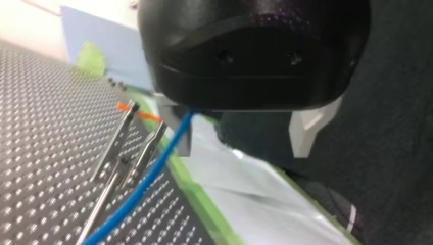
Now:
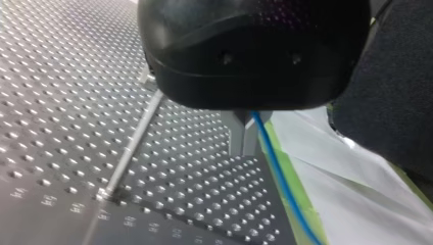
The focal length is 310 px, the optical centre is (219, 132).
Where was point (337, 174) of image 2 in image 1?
[240, 190]
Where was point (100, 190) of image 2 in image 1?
out of view
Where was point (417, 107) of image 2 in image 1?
[285, 117]
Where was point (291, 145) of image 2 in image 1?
[199, 172]
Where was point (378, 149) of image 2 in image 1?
[261, 155]
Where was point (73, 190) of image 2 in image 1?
out of view
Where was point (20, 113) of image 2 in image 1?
out of view
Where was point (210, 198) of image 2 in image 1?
out of view
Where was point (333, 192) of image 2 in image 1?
[242, 209]
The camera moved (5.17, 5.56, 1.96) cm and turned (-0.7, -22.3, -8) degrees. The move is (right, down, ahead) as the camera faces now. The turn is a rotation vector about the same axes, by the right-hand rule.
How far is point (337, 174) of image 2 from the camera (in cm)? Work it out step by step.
Match in image 1: (240, 190)
Lens distortion: small
Without the rotation = (240, 190) rotated by (0.7, 22.3, 8) degrees = (361, 204)
Shift in y = 204 - 174 = 30 px
Pixels from centre = 204 - 132 = 72 px
Depth = (focal length × move down - pixels from centre × move ahead) / shift = (310 × 5.56 - 72 × 1.96) / 30 = (1723.6 - 141.12) / 30 = 1582.48 / 30 = 52.7 cm
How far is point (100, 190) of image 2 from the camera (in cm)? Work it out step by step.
Match in image 1: out of view, so can't triangulate
Depth by eye ≈ 25.3 cm
